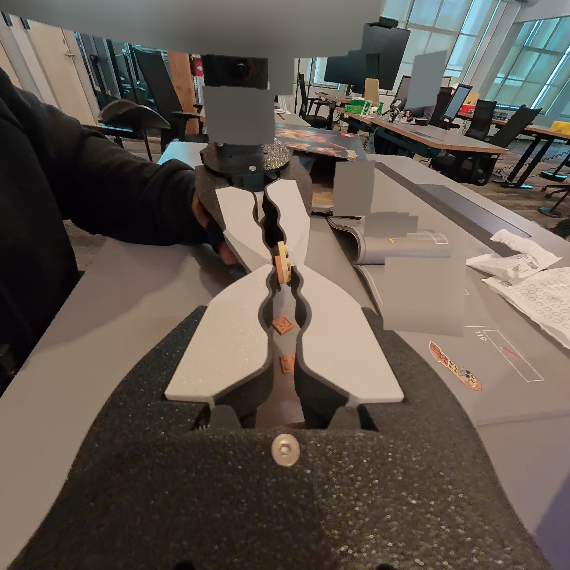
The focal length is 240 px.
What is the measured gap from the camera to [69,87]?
8.892 ft

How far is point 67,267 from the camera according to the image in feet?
0.800

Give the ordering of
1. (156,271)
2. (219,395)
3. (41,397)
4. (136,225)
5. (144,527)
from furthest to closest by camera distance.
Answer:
(136,225), (156,271), (41,397), (219,395), (144,527)

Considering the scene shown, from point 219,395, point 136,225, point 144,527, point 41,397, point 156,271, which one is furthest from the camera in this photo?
point 136,225

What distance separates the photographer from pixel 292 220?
0.172 m

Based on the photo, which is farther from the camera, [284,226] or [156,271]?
[156,271]

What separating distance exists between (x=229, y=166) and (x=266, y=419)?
0.192 metres

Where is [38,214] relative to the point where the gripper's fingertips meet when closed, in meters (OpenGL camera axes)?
(-0.224, 0.054, -0.073)

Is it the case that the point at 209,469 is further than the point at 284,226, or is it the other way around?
the point at 284,226

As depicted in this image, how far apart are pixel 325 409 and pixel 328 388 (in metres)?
0.011

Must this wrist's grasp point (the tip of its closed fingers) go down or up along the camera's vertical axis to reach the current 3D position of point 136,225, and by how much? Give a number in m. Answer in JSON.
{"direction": "up", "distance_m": 0.065}

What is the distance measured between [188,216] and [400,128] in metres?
2.863

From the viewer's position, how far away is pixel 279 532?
0.040m

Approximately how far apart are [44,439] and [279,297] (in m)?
0.196

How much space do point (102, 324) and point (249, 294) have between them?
18.3cm

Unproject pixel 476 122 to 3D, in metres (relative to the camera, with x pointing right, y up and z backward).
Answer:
(2.982, 2.529, -3.721)

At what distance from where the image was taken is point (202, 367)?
7.1 centimetres

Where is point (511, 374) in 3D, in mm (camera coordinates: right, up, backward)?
(202, -80, -213)

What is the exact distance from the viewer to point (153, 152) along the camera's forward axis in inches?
111.17

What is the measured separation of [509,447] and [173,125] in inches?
92.75

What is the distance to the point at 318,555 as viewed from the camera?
0.123 feet

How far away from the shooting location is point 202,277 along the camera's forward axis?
0.268 meters

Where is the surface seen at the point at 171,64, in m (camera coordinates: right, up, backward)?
(-1.033, 2.009, -2.182)

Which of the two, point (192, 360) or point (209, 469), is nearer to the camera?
point (209, 469)

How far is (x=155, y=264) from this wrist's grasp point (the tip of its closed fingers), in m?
0.200

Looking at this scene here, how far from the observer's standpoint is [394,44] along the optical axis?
181.02 inches

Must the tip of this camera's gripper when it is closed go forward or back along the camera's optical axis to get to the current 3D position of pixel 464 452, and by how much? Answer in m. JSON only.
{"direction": "back", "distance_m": 0.091}
